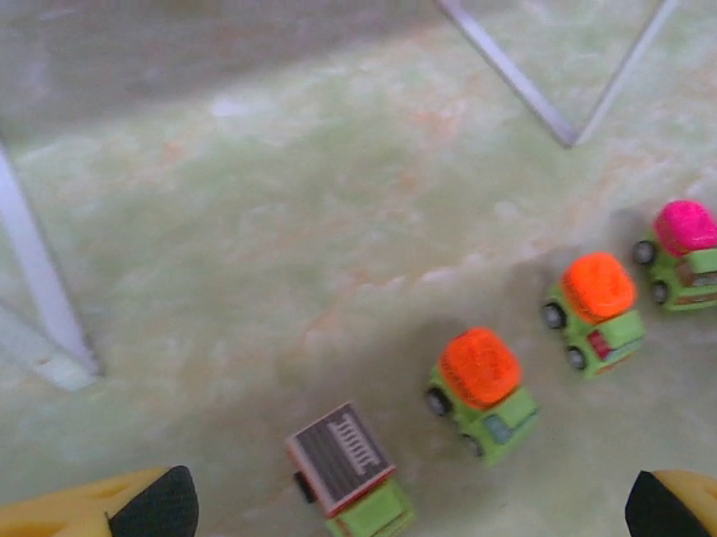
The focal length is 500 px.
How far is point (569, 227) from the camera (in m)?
0.274
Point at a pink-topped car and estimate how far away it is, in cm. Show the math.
Location: (681, 254)
Endpoints: (671, 201), (689, 309)
Size in the image = sqrt((689 - 671)^2 + (309 - 201)^2) = 109 px
Actual size ≈ 5.5 cm
Depth = focal length * actual size / size in the image = 500 * 5.5 / 109 = 25.2 cm
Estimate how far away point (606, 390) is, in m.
0.235
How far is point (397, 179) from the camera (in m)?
0.270
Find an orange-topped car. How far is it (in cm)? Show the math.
Location: (591, 305)
Endpoints: (568, 270), (625, 358)
Size in the image = sqrt((625 - 568)^2 + (358 - 270)^2) = 105 px
Actual size ≈ 4.7 cm
Depth = focal length * actual size / size in the image = 500 * 4.7 / 105 = 22.4 cm
